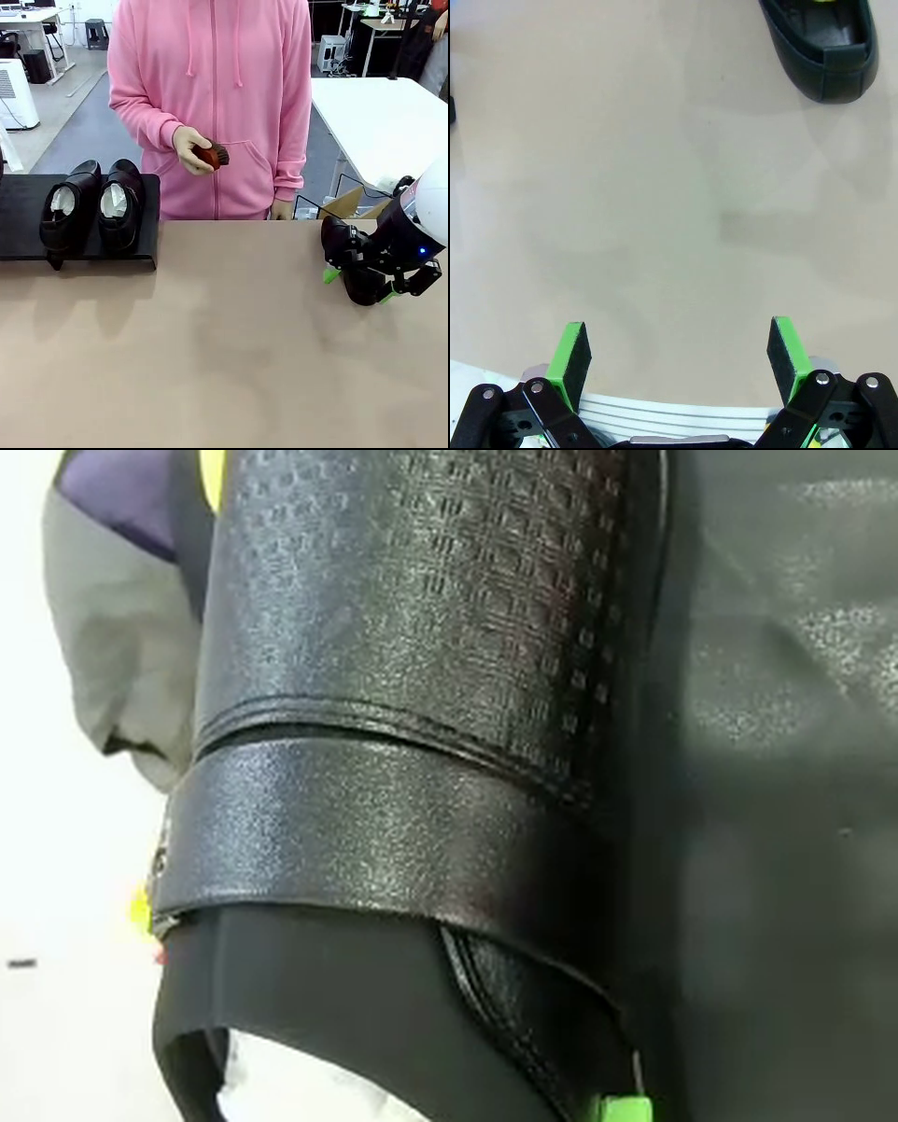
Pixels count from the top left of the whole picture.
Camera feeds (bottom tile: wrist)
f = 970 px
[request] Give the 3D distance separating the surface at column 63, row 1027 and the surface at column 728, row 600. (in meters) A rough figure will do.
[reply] About 1.66 m.
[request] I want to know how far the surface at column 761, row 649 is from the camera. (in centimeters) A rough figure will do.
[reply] About 21 cm.
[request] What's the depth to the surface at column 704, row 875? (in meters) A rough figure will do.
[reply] About 0.22 m.
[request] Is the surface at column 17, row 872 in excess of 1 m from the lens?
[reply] Yes.
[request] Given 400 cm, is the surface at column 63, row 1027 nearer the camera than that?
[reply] Yes.
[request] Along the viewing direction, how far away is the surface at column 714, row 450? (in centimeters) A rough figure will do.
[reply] About 20 cm.
